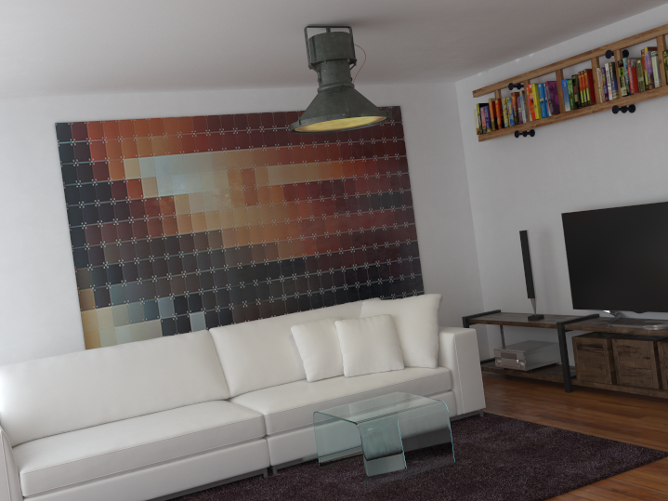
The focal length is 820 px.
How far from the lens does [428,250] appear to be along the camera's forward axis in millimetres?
6958

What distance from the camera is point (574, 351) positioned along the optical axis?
18.9ft

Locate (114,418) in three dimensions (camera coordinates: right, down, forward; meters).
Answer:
(-1.28, 0.98, 4.85)

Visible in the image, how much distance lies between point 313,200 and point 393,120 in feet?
3.34

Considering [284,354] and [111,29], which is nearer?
[111,29]

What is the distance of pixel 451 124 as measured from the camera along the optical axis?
7115mm

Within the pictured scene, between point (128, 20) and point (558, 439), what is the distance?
3.22 metres

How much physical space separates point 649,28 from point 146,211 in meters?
3.61

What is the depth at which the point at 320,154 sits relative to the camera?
21.4ft

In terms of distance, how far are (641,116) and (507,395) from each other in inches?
85.7

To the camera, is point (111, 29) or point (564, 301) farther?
point (564, 301)

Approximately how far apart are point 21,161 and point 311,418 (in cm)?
259

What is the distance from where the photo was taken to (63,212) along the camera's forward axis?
5626 mm

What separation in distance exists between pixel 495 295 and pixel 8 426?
4039mm

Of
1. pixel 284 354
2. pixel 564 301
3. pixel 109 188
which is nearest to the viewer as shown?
pixel 284 354

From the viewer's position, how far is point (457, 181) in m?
7.12

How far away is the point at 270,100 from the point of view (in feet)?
20.8

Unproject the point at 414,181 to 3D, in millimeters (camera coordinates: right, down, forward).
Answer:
(682, -580, 6922)

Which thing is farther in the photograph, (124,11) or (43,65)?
(43,65)

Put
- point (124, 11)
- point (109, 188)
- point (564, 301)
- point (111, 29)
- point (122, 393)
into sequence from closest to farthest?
point (124, 11) < point (111, 29) < point (122, 393) < point (109, 188) < point (564, 301)

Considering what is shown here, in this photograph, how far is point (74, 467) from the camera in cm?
422

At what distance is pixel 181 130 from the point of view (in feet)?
19.7

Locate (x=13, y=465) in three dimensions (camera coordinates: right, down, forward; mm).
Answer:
(-1573, 1053, 4096)
